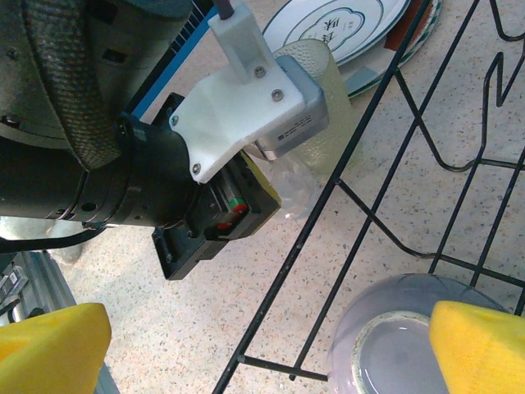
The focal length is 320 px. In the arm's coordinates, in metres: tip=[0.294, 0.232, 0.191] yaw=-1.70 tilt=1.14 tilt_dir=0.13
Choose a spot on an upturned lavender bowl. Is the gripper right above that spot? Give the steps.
Upturned lavender bowl: at (394, 345)
Spot straight below the gripper: (359, 361)
Gap right in the picture ≈ 0.018 m
Gap up in the picture ≈ 0.005 m
Picture right, in the arm's axes = (cos(yaw), sin(yaw)) = (cos(-1.70), sin(-1.70)) = (-0.129, -0.992)
Picture up, in the arm's axes = (-sin(yaw), cos(yaw)) = (0.992, -0.129)
Move = gap right × picture right + gap up × picture up = 0.018 × (-0.129, -0.992) + 0.005 × (0.992, -0.129) = (0.003, -0.019) m
New position = tip + move = (0.294, 0.232) + (0.003, -0.019) = (0.297, 0.213) m
Distance to move = √(0.003² + (-0.019)²) = 0.019 m
Lined up (within 0.02 m)? 0.019 < 0.02, so yes
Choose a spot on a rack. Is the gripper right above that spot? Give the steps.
Rack: at (372, 215)
Spot straight below the gripper: (359, 361)
Gap right in the picture ≈ 0.019 m
Gap up in the picture ≈ 0.088 m
Picture right, in the arm's axes = (cos(yaw), sin(yaw)) = (cos(-1.70), sin(-1.70)) = (-0.129, -0.992)
Picture up, in the arm's axes = (-sin(yaw), cos(yaw)) = (0.992, -0.129)
Move = gap right × picture right + gap up × picture up = 0.019 × (-0.129, -0.992) + 0.088 × (0.992, -0.129) = (0.085, -0.030) m
New position = tip + move = (0.294, 0.232) + (0.085, -0.030) = (0.379, 0.202) m
Distance to move = √(0.085² + (-0.030)²) = 0.090 m
Lined up (within 0.02 m)? 0.090 ≥ 0.02, so no
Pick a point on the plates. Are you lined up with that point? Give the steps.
Plates: at (336, 25)
Spot straight below the gripper: (359, 361)
Gap right in the picture ≈ 0.026 m (measured in the arm's xy plane; from this camera angle, the point appears left of the landing spot)
Gap up in the picture ≈ 0.392 m
Picture right, in the arm's axes = (cos(yaw), sin(yaw)) = (cos(-1.70), sin(-1.70)) = (-0.129, -0.992)
Picture up, in the arm's axes = (-sin(yaw), cos(yaw)) = (0.992, -0.129)
Move = gap right × picture right + gap up × picture up = 0.026 × (-0.129, -0.992) + 0.392 × (0.992, -0.129) = (0.386, -0.076) m
New position = tip + move = (0.294, 0.232) + (0.386, -0.076) = (0.680, 0.156) m
Distance to move = √(0.386² + (-0.076)²) = 0.393 m
Lined up (within 0.02 m)? 0.393 ≥ 0.02, so no
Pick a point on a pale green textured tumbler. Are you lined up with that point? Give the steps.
Pale green textured tumbler: at (332, 91)
Spot straight below the gripper: (359, 361)
Gap right in the picture ≈ 0.016 m (measured in the arm's xy plane; from this camera angle, the point appears left of the landing spot)
Gap up in the picture ≈ 0.189 m
Picture right, in the arm's axes = (cos(yaw), sin(yaw)) = (cos(-1.70), sin(-1.70)) = (-0.129, -0.992)
Picture up, in the arm's axes = (-sin(yaw), cos(yaw)) = (0.992, -0.129)
Move = gap right × picture right + gap up × picture up = 0.016 × (-0.129, -0.992) + 0.189 × (0.992, -0.129) = (0.185, -0.040) m
New position = tip + move = (0.294, 0.232) + (0.185, -0.040) = (0.479, 0.192) m
Distance to move = √(0.185² + (-0.040)²) = 0.189 m
Lined up (within 0.02 m)? 0.189 ≥ 0.02, so no
